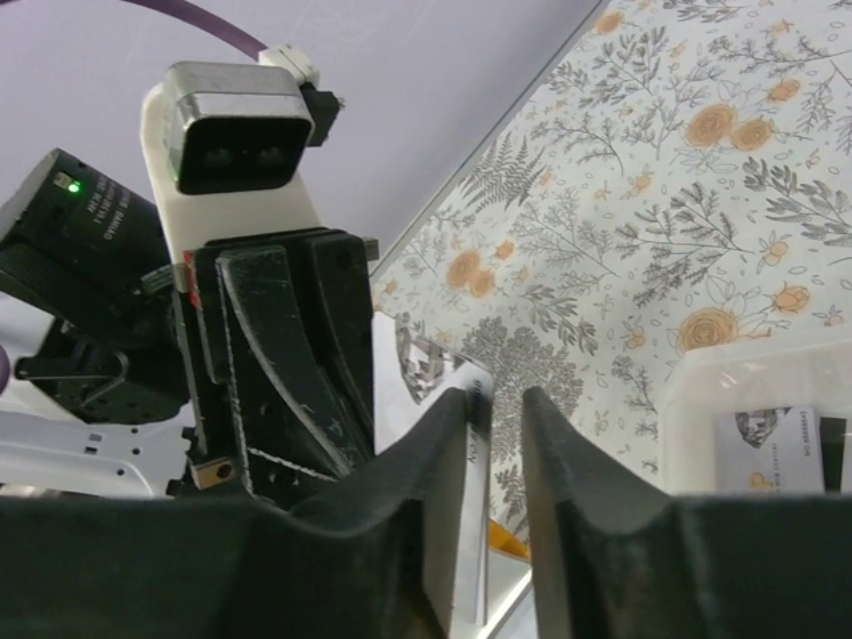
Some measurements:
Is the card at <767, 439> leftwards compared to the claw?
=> no
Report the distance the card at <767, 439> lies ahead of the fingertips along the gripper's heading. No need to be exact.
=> approx. 3 in
